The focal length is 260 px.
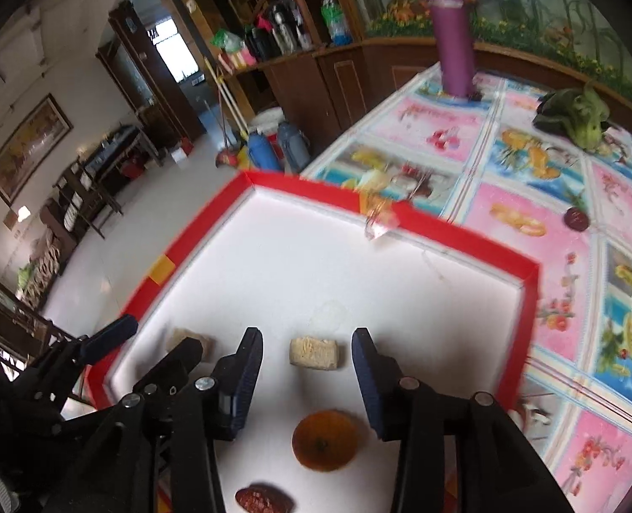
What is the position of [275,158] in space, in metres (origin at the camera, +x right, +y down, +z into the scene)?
(-0.257, -0.628, 1.568)

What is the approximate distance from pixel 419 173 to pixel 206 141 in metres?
3.16

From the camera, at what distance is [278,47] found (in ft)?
3.85

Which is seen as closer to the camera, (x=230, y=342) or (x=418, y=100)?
(x=230, y=342)

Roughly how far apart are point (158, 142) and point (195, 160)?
1.50 m

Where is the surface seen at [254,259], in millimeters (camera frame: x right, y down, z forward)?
(-48, 2, 201)

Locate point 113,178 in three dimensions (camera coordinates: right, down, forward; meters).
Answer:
(-2.936, -1.180, 2.801)

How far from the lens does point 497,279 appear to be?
0.458ft

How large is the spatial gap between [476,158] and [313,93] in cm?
130.1

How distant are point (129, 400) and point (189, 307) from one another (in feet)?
0.45

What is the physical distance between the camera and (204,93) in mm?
3186

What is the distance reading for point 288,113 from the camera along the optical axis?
4.810 ft

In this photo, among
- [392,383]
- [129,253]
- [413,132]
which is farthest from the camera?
[129,253]

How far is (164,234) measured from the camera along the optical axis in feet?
5.76

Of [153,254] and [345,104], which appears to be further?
[153,254]

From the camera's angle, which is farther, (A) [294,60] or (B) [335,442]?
(A) [294,60]

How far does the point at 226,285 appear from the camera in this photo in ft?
0.64

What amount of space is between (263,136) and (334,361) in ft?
5.18

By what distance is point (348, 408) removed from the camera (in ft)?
0.40

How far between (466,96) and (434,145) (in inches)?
6.87

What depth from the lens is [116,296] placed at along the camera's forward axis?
60.09 inches

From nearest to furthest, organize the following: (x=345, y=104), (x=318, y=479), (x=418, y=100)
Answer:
(x=318, y=479) → (x=418, y=100) → (x=345, y=104)

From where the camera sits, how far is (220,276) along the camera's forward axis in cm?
20.1
